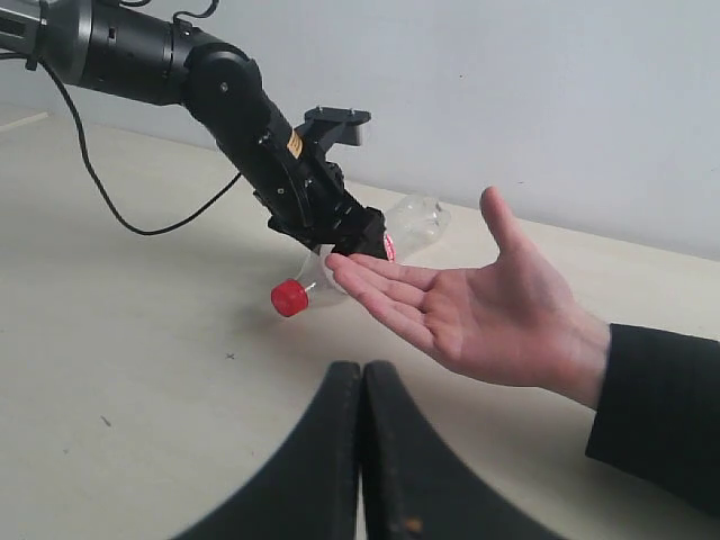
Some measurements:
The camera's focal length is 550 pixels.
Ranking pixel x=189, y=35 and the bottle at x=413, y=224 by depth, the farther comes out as the bottle at x=413, y=224.
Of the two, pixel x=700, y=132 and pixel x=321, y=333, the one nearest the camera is pixel x=321, y=333.
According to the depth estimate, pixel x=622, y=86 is 609 millimeters from the camera.
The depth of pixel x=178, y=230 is 663 millimeters.
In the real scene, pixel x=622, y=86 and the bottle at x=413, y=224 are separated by 272 millimeters, point to point.
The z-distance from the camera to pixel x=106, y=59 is 344 millimeters.
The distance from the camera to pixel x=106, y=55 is 343 millimeters.
